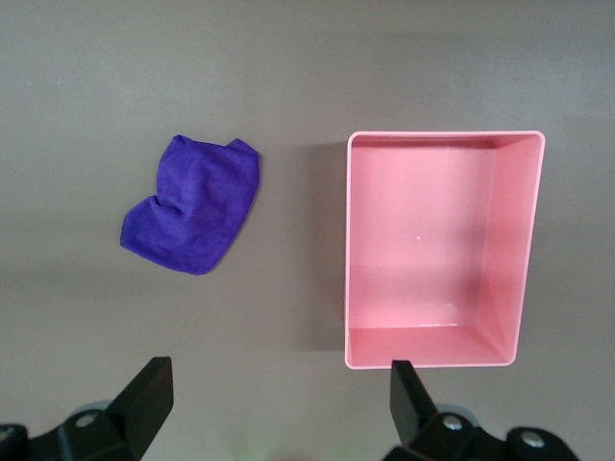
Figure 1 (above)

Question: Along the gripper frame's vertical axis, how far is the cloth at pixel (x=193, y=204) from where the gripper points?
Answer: 5.7 centimetres up

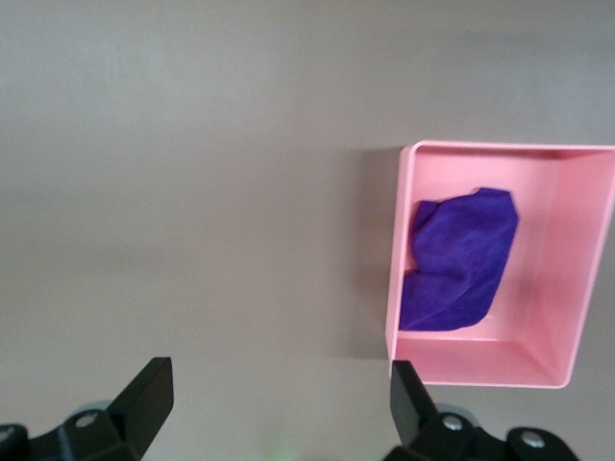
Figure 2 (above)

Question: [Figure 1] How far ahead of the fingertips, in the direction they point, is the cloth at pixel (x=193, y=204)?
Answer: 37.8 centimetres

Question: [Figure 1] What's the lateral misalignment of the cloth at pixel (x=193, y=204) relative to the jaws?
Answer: 15.2 centimetres to the left

